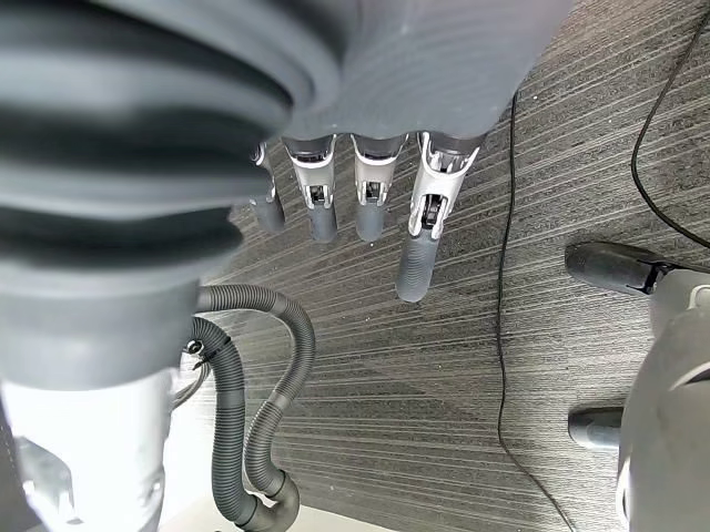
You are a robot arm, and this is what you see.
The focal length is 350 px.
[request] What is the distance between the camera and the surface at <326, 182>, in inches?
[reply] ~6.0 inches.
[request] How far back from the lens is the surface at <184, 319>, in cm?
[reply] ~6.6 centimeters.
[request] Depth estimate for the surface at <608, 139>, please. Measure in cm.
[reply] ~48.1 centimeters.
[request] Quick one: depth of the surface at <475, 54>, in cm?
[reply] ~6.5 centimeters.
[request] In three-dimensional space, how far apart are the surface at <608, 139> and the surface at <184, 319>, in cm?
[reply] ~61.7 centimeters.
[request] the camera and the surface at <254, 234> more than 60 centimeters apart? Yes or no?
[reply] Yes.
